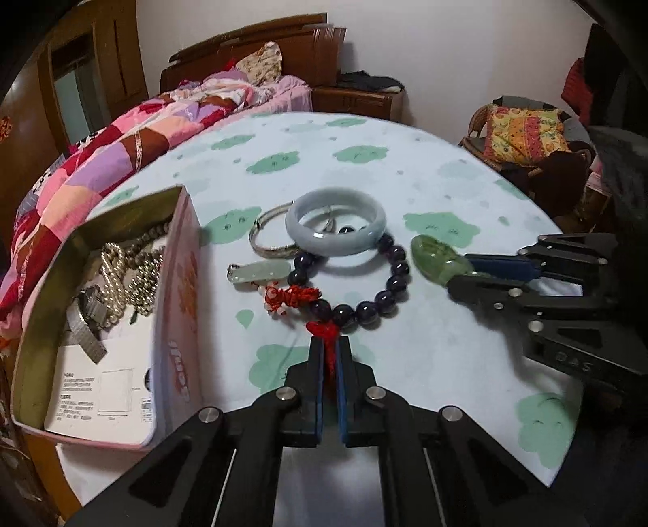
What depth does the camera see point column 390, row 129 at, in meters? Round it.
about 0.33 meters
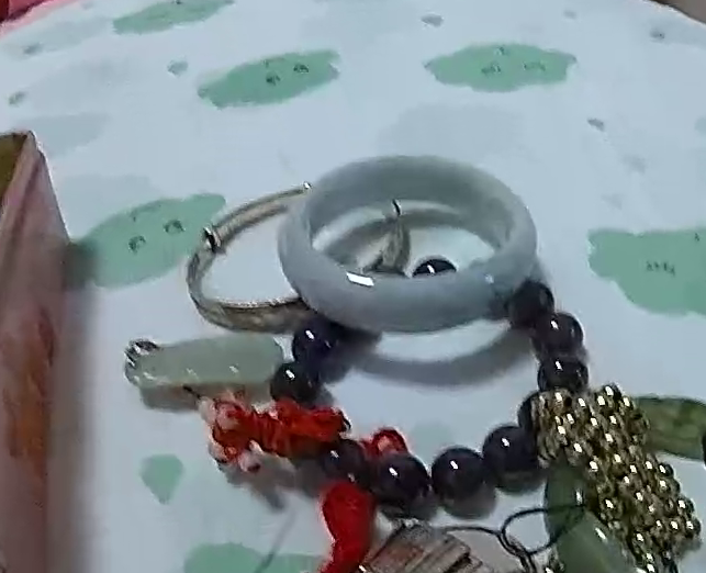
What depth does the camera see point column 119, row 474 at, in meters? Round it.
about 0.16 meters
